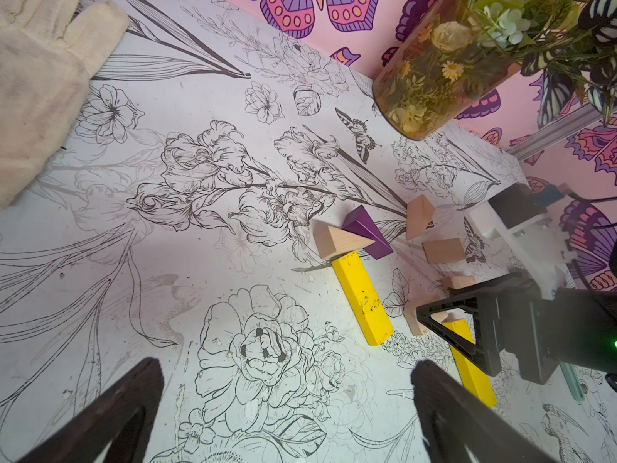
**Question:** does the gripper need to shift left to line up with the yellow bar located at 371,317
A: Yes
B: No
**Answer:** B: No

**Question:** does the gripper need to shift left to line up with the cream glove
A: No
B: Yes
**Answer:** B: Yes

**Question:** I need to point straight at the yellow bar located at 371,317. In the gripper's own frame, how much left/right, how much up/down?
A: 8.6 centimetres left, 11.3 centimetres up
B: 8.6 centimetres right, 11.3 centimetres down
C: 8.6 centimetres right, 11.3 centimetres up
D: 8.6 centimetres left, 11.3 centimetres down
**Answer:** B: 8.6 centimetres right, 11.3 centimetres down

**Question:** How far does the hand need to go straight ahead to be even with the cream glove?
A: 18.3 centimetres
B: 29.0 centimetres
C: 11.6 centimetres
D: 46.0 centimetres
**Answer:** A: 18.3 centimetres

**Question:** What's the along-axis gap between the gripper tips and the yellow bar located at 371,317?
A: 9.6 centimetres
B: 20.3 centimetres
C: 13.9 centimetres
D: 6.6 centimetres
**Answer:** C: 13.9 centimetres

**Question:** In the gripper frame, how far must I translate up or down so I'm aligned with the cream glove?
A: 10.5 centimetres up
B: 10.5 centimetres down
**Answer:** A: 10.5 centimetres up

